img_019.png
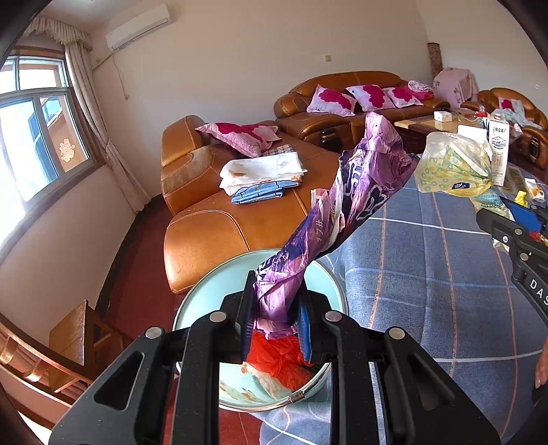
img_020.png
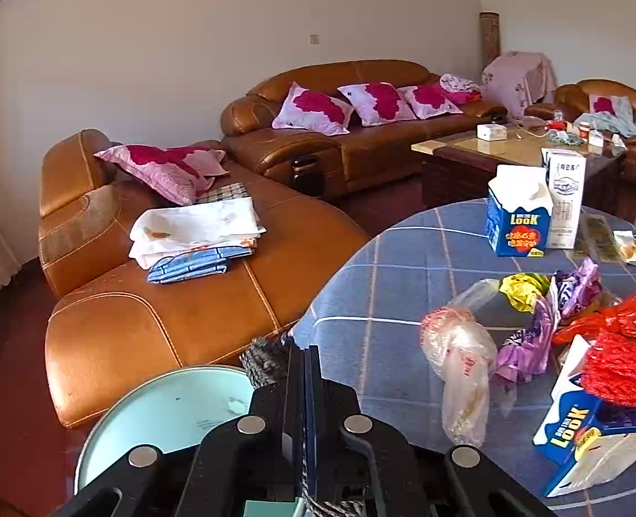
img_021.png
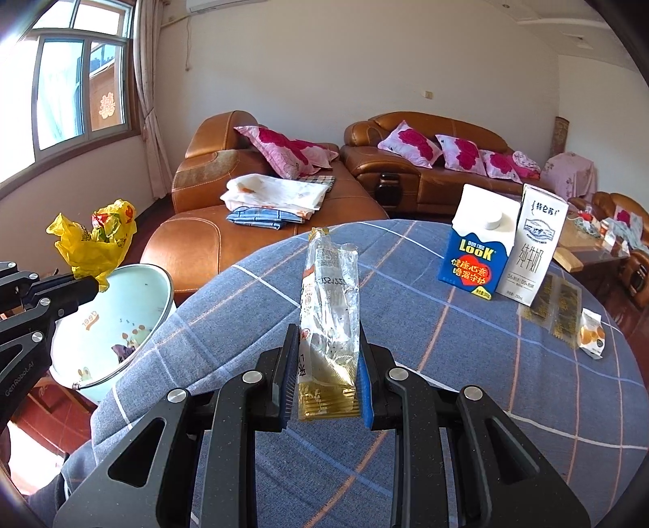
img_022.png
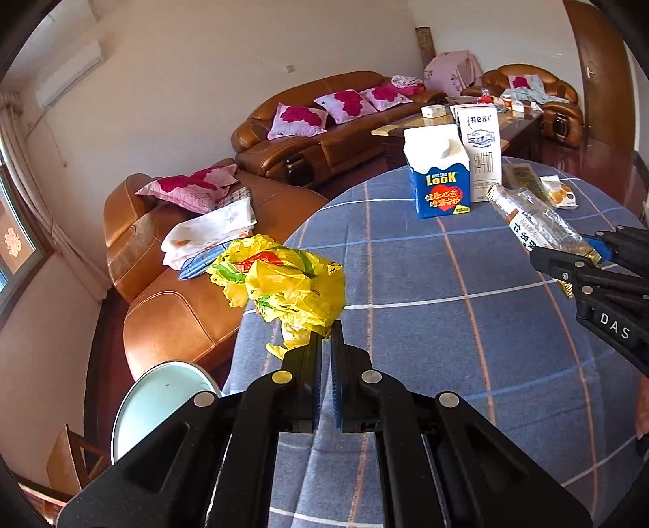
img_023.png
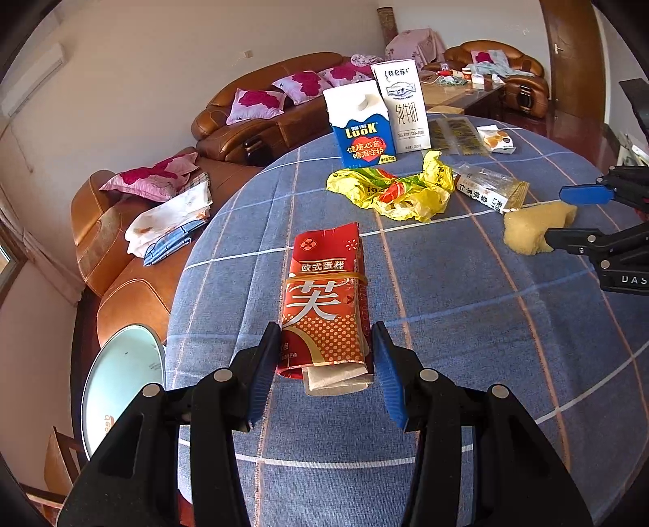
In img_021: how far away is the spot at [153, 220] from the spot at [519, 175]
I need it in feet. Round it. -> 12
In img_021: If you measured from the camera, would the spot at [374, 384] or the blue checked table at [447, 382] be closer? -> spot at [374, 384]
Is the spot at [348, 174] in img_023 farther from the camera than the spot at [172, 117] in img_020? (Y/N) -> N
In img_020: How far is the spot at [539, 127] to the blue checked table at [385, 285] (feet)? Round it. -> 6
